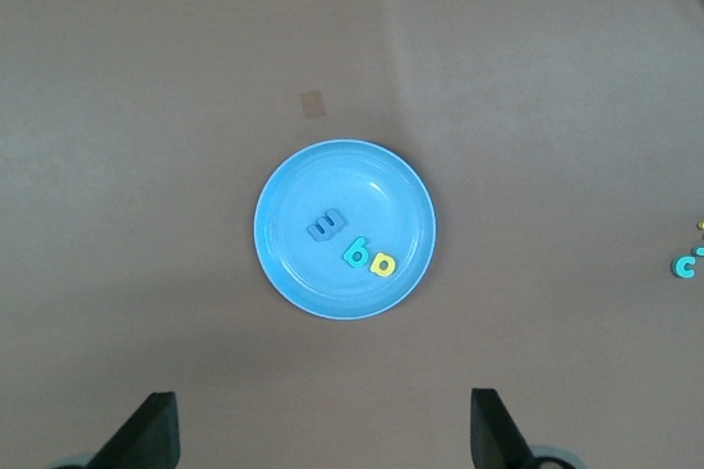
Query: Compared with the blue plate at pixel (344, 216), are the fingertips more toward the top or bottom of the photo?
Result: bottom
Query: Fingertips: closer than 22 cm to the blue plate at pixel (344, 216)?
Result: nope
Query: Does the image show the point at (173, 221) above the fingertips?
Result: yep
